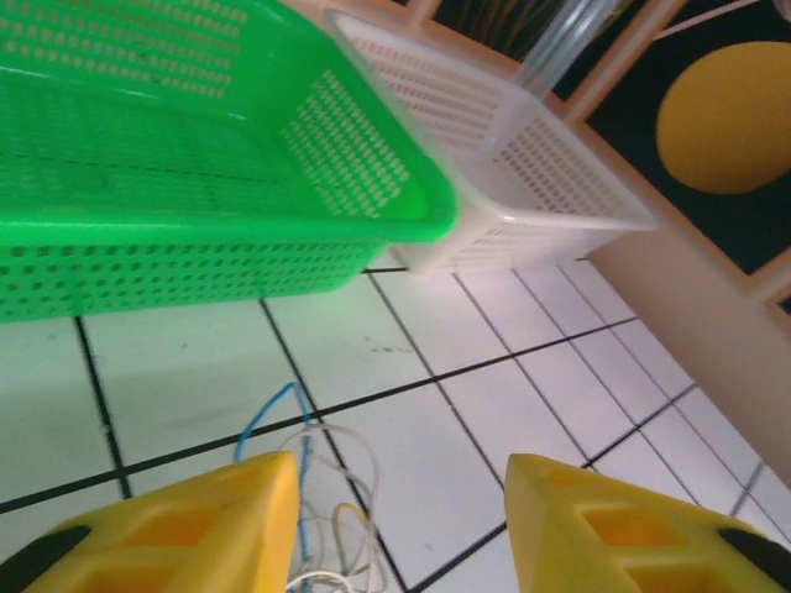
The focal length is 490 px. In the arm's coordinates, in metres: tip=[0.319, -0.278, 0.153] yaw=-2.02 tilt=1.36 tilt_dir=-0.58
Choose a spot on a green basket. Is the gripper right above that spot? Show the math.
Green basket: at (187, 162)
Going straight down, the gripper lands: below the image
Offset right in the image ≈ -0.095 m
Offset up in the image ≈ 0.275 m
Image right, in the arm's axes = (cos(yaw), sin(yaw)) = (cos(-2.02), sin(-2.02)) = (-0.434, -0.901)
Image up, in the arm's axes = (-sin(yaw), cos(yaw)) = (0.901, -0.434)
Move = offset right × image right + offset up × image up = -0.095 × (-0.434, -0.901) + 0.275 × (0.901, -0.434) = (0.289, -0.034) m
Goal = tip + move = (0.319, -0.278) + (0.289, -0.034) = (0.608, -0.312) m
Distance to move = √(0.289² + (-0.034)²) = 0.291 m
Lined up (within 0.02 m)? 0.291 ≥ 0.02, so no
